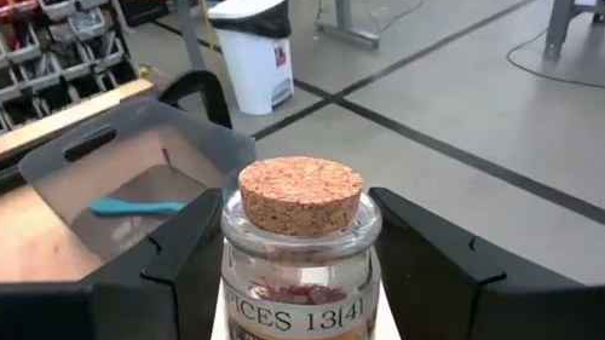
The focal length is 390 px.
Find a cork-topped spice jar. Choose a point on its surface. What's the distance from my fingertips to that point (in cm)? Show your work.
Where the fingertips would meet: at (295, 203), depth ≈ 10.9 cm
Cork-topped spice jar: at (301, 218), depth ≈ 8.3 cm
Forward = object depth - fingertip depth = 8.3 - 10.9 = -2.6 cm
Right of the fingertips ≈ -0.1 cm
Down from the fingertips ≈ -0.1 cm
Total distance = √(forward² + right² + down²) = √((-2.6)² + (-0.1)² + (-0.1)²) = 2.6 cm
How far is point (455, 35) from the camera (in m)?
2.630
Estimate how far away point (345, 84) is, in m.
2.358
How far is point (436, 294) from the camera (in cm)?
7.1
